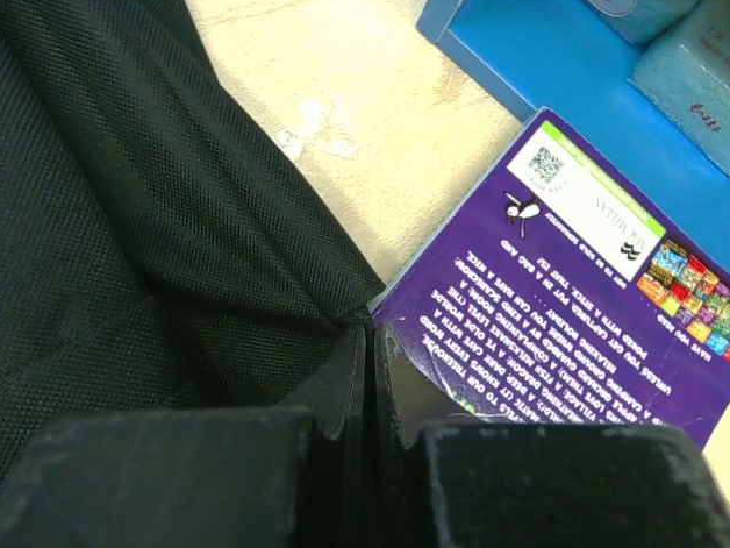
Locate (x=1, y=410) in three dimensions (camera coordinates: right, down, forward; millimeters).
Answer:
(-93, 35, 118)

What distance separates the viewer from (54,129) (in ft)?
0.488

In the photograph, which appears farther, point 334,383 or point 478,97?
point 478,97

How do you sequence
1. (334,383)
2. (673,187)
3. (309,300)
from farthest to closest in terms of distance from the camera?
1. (673,187)
2. (309,300)
3. (334,383)

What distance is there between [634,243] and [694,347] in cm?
4.8

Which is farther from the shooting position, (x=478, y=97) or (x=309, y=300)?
(x=478, y=97)

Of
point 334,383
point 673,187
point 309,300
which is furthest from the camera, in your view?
point 673,187

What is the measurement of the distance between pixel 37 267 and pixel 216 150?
0.206 ft

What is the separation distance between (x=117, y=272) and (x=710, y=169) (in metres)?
0.239

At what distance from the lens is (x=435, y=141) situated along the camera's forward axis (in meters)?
0.187

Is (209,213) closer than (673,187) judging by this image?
Yes

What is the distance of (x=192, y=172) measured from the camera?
14.8cm

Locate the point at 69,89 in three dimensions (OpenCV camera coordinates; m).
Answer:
(-0.095, -0.059, 0.148)

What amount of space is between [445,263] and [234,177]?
80mm

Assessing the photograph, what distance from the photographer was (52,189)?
142 millimetres

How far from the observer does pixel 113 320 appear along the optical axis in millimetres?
133

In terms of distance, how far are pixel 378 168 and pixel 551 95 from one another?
7.9 cm

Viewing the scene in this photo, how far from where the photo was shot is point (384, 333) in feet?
0.444

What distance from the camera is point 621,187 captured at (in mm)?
183

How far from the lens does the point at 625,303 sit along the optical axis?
0.583 ft

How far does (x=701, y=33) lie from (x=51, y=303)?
0.243 m

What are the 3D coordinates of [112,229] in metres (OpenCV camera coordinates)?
(-0.080, -0.014, 0.147)

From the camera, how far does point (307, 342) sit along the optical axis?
152 mm
